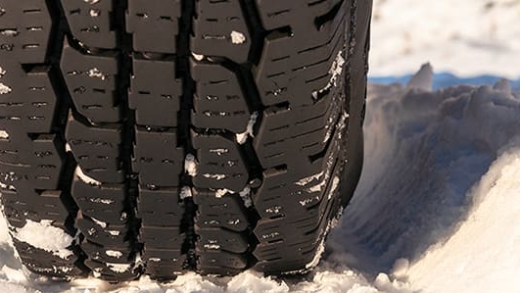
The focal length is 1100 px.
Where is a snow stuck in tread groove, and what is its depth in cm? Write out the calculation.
Location: (45, 237)
Edges: (16, 228), (72, 251)
Size in pixels = √((72 - 16)² + (251 - 228)²) = 61 px
Physical size ≈ 3.6 cm
Depth = focal length · physical size / size in pixels = 1100 · 3.6 / 61 = 64.9 cm
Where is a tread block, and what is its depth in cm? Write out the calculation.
Location: (93, 83)
Edges: (68, 40), (114, 122)
Size in pixels = √((114 - 68)² + (122 - 40)²) = 94 px
Physical size ≈ 4.8 cm
Depth = focal length · physical size / size in pixels = 1100 · 4.8 / 94 = 56.2 cm
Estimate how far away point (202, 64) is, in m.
0.563
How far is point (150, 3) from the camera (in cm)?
54.8
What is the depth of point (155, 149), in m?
0.595
